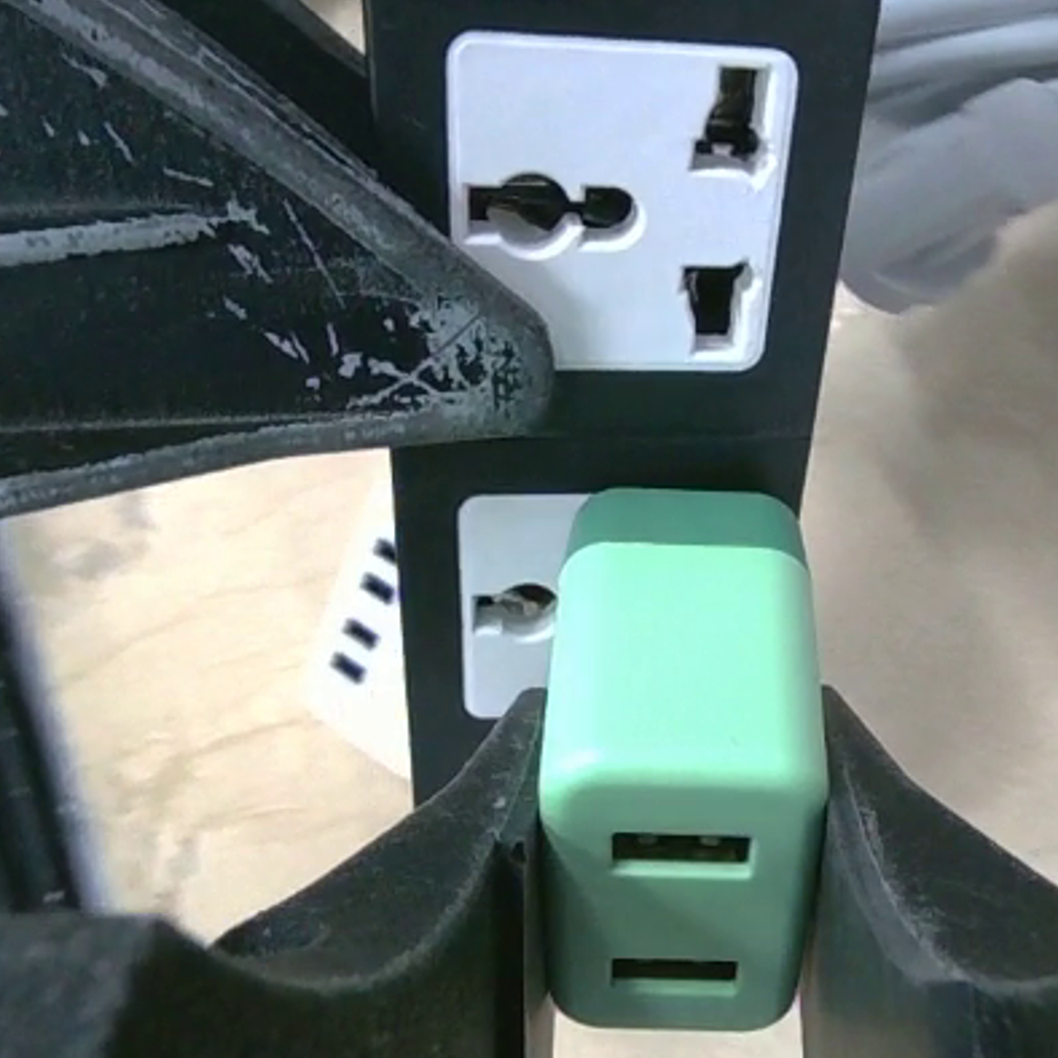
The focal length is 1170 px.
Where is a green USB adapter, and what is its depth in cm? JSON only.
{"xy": [686, 702], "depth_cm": 10.7}
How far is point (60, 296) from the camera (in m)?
0.104
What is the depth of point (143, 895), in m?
0.363
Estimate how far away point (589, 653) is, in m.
0.111
